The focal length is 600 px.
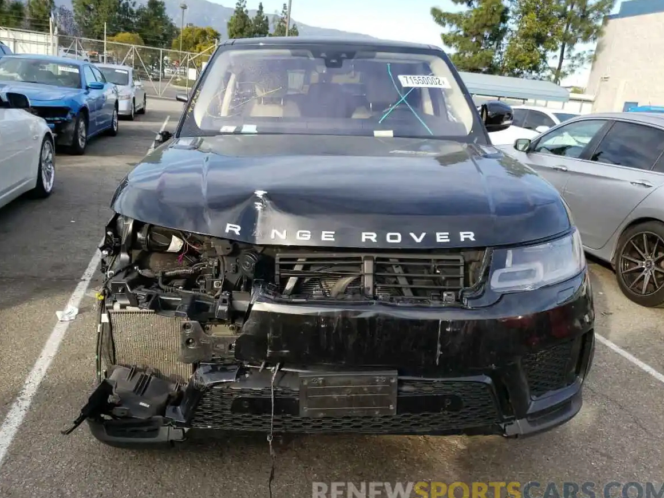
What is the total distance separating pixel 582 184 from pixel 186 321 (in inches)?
194

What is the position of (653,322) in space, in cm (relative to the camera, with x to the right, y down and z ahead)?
(262, 60, 491)

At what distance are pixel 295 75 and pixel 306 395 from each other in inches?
87.4

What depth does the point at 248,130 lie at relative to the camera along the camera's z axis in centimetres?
333

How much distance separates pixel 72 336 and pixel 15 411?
90 cm

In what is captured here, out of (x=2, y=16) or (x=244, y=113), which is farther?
(x=2, y=16)

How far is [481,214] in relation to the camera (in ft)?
7.25

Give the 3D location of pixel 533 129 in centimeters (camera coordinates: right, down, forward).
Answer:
(463, -274, 1380)

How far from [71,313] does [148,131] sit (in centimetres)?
1205

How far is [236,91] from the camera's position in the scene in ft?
11.9

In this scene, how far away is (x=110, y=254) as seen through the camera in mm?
2367

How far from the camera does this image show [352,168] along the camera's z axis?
101 inches

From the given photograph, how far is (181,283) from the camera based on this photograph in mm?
2286

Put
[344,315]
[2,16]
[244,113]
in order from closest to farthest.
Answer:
[344,315], [244,113], [2,16]

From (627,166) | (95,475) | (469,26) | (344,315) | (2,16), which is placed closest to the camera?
(344,315)

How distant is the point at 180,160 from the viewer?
2663mm

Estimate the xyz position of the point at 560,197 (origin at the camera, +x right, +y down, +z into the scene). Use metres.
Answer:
(1.00, -0.22, 2.62)

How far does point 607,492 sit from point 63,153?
10.5 metres

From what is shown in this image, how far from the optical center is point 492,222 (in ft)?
7.20

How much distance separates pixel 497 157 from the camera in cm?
308

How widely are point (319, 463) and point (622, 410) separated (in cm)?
183

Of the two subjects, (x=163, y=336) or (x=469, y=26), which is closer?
(x=163, y=336)

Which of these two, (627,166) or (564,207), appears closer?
(564,207)
